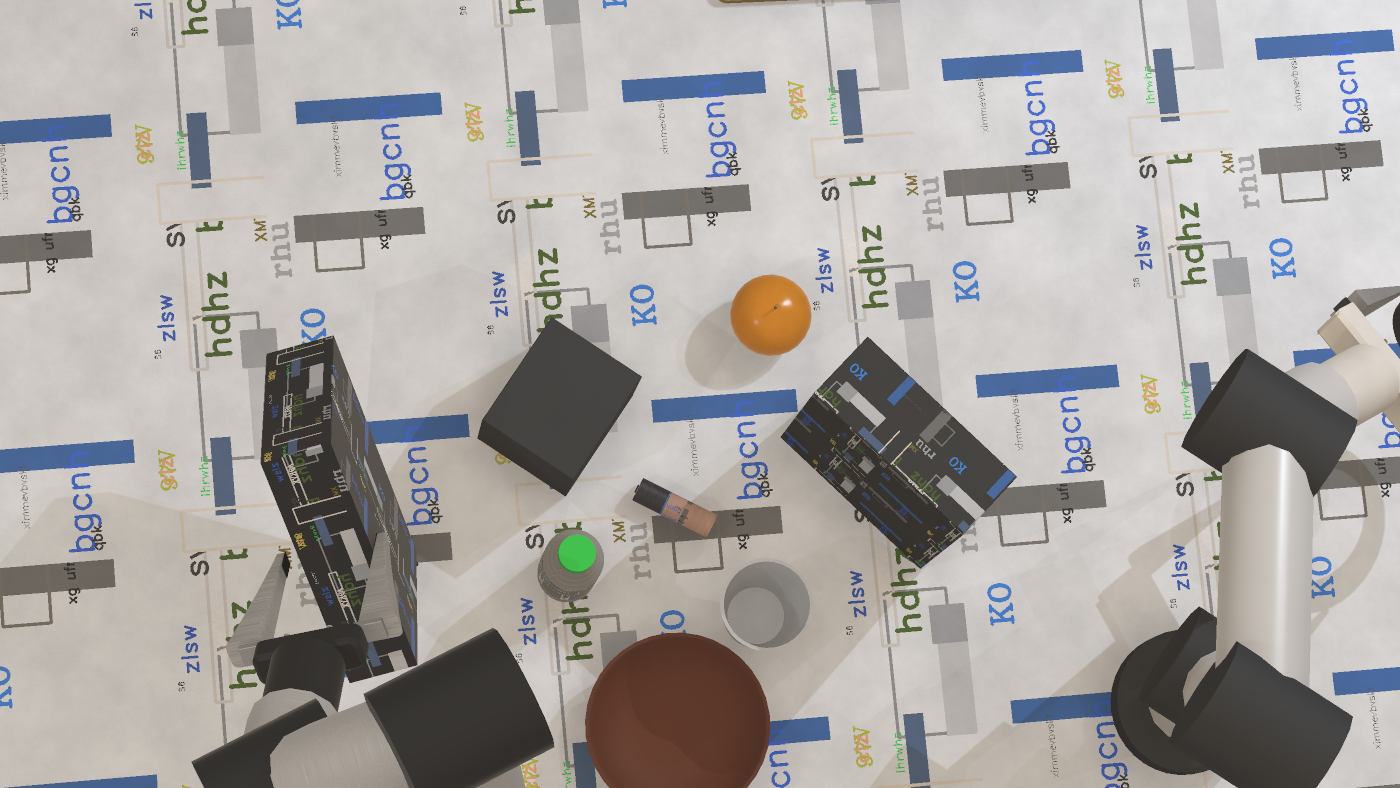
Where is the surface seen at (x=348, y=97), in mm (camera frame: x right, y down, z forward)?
(-300, -253, 3188)

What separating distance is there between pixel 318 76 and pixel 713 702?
2.065ft

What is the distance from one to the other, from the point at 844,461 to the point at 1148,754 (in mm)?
360

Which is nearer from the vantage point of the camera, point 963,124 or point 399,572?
point 399,572

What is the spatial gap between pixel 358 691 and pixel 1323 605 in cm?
82.4

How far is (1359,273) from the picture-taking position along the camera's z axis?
3.25 meters

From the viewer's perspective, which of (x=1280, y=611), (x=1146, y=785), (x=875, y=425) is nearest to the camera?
(x=1280, y=611)

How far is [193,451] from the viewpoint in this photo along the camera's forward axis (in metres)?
3.12

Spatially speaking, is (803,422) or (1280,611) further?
(803,422)

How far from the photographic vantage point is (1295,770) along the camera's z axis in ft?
8.88

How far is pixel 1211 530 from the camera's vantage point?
3199 mm

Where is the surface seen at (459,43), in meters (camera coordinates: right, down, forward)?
(-0.206, -0.300, 3.206)

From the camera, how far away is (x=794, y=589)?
3.10 meters

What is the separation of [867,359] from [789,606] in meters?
0.26

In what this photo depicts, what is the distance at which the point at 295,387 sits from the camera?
2942 millimetres

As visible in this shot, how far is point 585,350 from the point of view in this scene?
3.07m

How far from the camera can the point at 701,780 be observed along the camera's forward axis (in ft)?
10.21

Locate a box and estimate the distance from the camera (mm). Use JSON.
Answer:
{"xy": [558, 406], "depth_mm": 3064}
